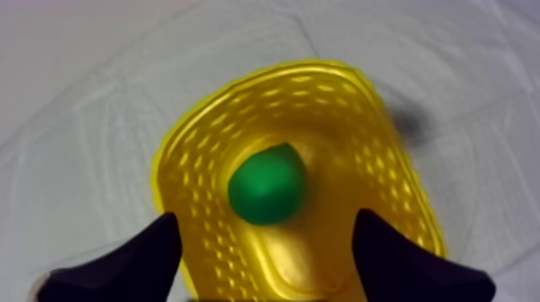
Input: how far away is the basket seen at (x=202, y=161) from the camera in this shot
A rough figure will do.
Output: 11 inches
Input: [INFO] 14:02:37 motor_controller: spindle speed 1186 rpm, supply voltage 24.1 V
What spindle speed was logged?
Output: The logged spindle speed was 1186 rpm.
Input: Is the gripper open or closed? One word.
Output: Open
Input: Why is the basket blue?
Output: It isn't blue; it's yellow.
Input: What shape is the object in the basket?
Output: Roundish, slightly pointed on top
